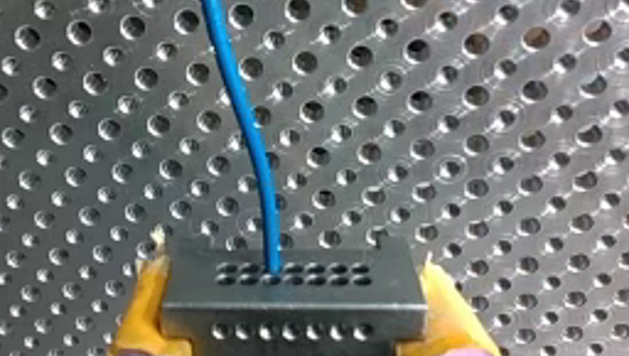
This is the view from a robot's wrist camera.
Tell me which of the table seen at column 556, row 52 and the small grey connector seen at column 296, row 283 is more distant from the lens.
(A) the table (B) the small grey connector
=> (A) the table
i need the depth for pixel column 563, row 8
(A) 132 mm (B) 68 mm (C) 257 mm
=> (C) 257 mm
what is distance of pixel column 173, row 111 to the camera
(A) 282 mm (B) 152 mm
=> (A) 282 mm
